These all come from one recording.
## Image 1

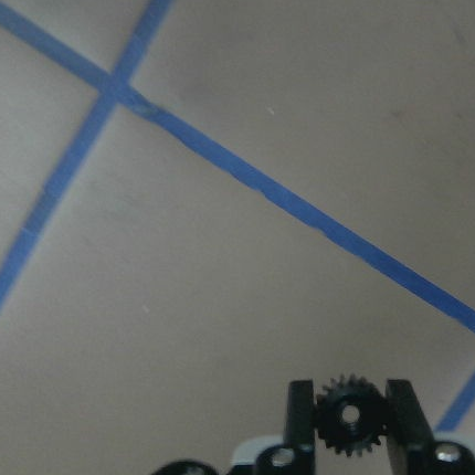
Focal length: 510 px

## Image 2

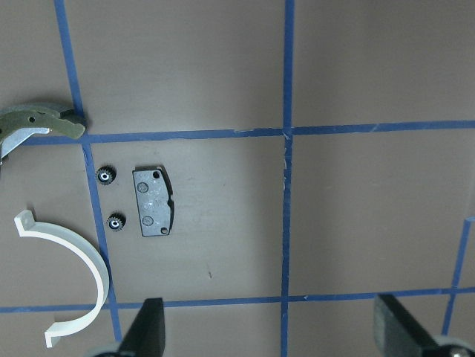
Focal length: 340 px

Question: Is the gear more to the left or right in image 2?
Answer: Left

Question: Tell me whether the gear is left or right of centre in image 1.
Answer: Right

